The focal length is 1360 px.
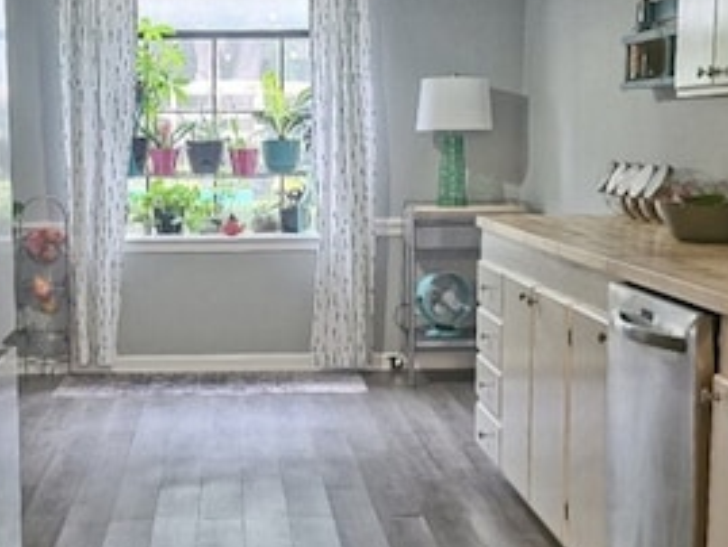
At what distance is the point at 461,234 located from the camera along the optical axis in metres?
6.87

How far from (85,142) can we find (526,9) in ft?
7.81

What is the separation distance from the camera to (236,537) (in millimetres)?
4201

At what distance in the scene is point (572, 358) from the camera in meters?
3.78

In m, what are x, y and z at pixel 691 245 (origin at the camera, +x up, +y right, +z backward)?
(0.08, 0.91, -3.91)

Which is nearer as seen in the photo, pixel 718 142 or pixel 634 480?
pixel 634 480

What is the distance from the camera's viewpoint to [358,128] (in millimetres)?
7085

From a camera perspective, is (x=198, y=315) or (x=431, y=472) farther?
(x=198, y=315)

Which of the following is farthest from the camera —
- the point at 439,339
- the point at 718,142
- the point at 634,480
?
the point at 439,339

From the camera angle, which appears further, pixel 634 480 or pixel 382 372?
pixel 382 372

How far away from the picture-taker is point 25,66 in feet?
22.8

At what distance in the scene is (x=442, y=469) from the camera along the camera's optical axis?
512 cm

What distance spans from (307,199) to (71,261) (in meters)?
1.30

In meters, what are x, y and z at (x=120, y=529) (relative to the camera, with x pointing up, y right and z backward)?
(-0.82, -0.78, -4.28)

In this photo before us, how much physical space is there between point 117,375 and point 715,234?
396 cm

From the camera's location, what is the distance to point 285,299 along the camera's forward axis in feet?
23.8

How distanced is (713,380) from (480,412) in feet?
7.91

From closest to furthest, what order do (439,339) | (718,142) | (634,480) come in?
1. (634,480)
2. (718,142)
3. (439,339)

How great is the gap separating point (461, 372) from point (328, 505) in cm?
249

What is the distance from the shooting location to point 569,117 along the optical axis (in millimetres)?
6488

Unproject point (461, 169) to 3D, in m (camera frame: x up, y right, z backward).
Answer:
(0.53, 0.49, -7.10)

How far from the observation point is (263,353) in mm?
7268

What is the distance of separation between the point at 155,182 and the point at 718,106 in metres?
3.46
